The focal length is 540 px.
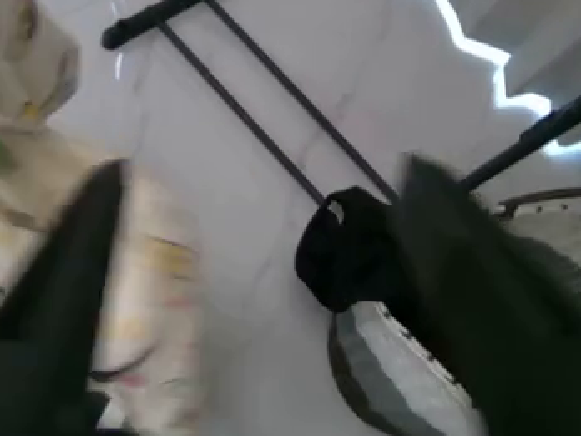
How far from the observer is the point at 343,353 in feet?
3.263

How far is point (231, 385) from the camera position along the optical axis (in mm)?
1011

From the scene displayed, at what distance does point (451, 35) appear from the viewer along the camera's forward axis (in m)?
1.407

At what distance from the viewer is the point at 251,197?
44.82 inches

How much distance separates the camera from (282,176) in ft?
3.861

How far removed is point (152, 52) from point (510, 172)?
0.883 meters

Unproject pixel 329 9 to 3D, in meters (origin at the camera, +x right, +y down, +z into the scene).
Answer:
(0.097, -0.525, 1.350)

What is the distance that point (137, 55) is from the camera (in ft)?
3.790

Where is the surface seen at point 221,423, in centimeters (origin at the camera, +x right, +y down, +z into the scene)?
(-12.7, 36.9, 98.6)

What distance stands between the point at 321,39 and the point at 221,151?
0.406 metres

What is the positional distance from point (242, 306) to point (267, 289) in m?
0.062

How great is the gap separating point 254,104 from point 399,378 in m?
0.696

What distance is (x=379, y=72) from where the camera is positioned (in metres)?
1.338

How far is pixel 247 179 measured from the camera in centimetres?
114.9

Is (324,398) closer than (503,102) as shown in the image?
Yes

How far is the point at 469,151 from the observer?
4.393ft

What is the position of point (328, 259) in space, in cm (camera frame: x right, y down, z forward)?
(4.7, 5.4, 73.2)

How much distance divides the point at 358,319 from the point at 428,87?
31.10 inches

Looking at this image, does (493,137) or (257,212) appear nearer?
(257,212)

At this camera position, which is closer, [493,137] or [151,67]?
[151,67]

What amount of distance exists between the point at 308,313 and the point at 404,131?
503mm
